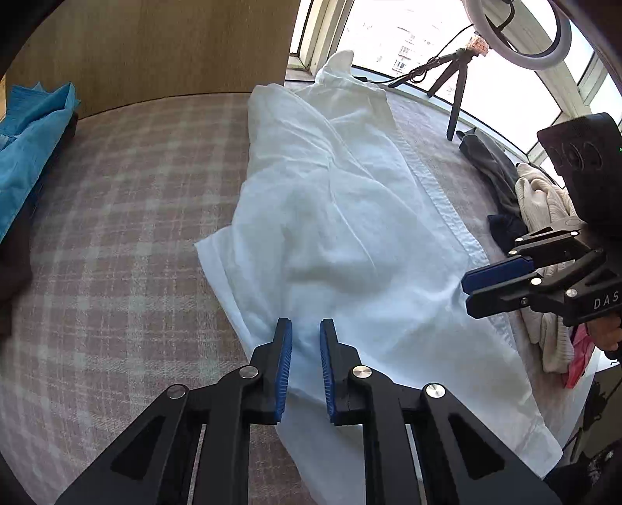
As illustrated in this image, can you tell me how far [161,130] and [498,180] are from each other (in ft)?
1.467

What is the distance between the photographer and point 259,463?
0.281 feet

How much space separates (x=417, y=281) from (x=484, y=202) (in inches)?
8.54

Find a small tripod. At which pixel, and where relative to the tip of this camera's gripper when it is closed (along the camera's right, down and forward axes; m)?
[459, 88], offset (0.281, -0.353, 0.152)

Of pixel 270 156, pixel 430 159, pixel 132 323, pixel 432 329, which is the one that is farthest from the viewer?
pixel 430 159

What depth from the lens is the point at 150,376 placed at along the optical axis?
0.307 feet

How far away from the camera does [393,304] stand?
134mm

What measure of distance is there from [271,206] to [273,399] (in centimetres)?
10.5

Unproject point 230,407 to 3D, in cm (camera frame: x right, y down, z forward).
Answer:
(-2.0, 3.9, 5.2)

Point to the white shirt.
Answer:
[330,194]

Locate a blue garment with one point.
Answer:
(31, 136)

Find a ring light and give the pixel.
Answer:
[544,39]

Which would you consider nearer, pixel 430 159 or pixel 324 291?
pixel 324 291

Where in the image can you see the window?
[389, 31]

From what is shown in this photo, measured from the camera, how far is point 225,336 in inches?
4.51

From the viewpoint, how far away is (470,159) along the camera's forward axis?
1.014 ft

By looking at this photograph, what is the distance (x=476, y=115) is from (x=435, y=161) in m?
0.488

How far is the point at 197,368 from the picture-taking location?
10.3cm

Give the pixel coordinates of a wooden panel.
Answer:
(155, 46)

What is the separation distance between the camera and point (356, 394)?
0.064m

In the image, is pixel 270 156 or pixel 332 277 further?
pixel 270 156

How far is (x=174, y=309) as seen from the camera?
113 millimetres

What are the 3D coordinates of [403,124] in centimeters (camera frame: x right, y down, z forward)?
(14.7, -20.7, 29.7)
